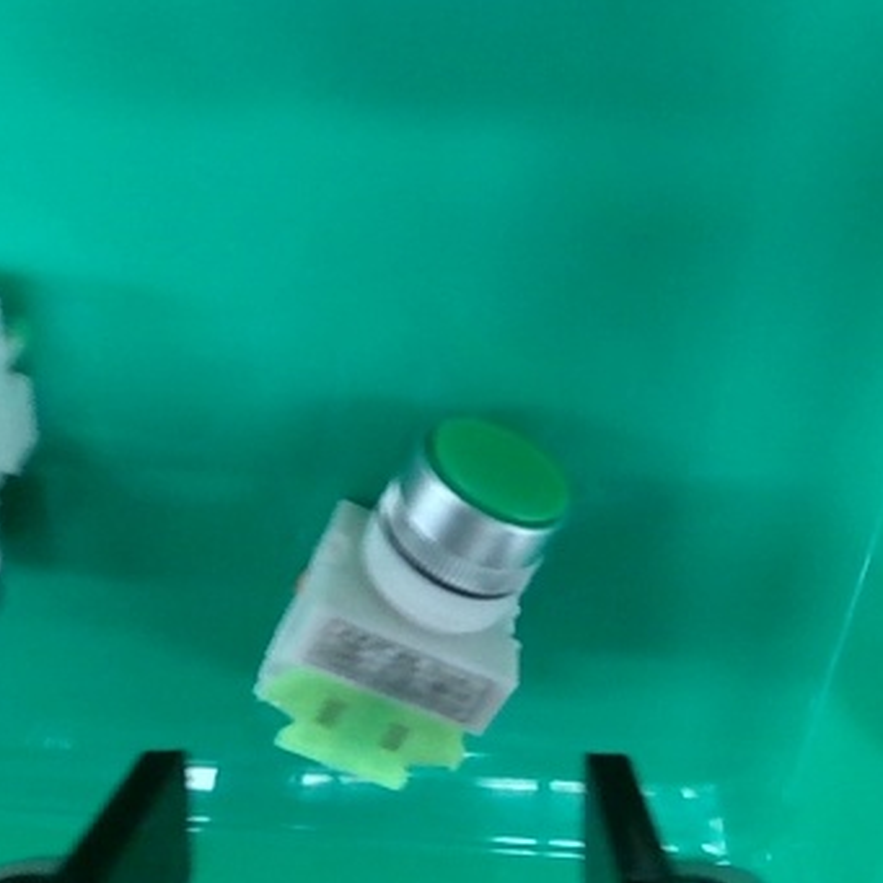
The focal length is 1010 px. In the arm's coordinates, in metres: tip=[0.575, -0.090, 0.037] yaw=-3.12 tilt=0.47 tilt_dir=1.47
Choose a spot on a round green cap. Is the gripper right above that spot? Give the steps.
Round green cap: pixel (495, 467)
Going straight down, the gripper lands at: (390, 756)
Error right in the picture ≈ 0.017 m
Error up in the picture ≈ 0.049 m
Picture right, in the arm's axes = (cos(yaw), sin(yaw)) = (cos(-3.12), sin(-3.12)) = (-1.000, -0.022)
Picture up, in the arm's axes = (-sin(yaw), cos(yaw)) = (0.022, -1.000)
Move = error right × picture right + error up × picture up = 0.017 × (-1.000, -0.022) + 0.049 × (0.022, -1.000) = (-0.016, -0.049) m
Target = tip + move = (0.575, -0.090) + (-0.016, -0.049) = (0.559, -0.139) m
Length of the move = √((-0.016)² + (-0.049)²) = 0.052 m
Lined up (within 0.02 m)? 0.052 ≥ 0.02, so no
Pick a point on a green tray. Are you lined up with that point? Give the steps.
Green tray: pixel (788, 151)
Going straight down, the gripper lands at: (390, 756)
Error right in the picture ≈ 0.060 m
Error up in the picture ≈ 0.094 m
Picture right, in the arm's axes = (cos(yaw), sin(yaw)) = (cos(-3.12), sin(-3.12)) = (-1.000, -0.022)
Picture up, in the arm's axes = (-sin(yaw), cos(yaw)) = (0.022, -1.000)
Move = error right × picture right + error up × picture up = 0.060 × (-1.000, -0.022) + 0.094 × (0.022, -1.000) = (-0.058, -0.095) m
Target = tip + move = (0.575, -0.090) + (-0.058, -0.095) = (0.517, -0.185) m
Length of the move = √((-0.058)² + (-0.095)²) = 0.111 m
Lined up (within 0.02 m)? 0.111 ≥ 0.02, so no
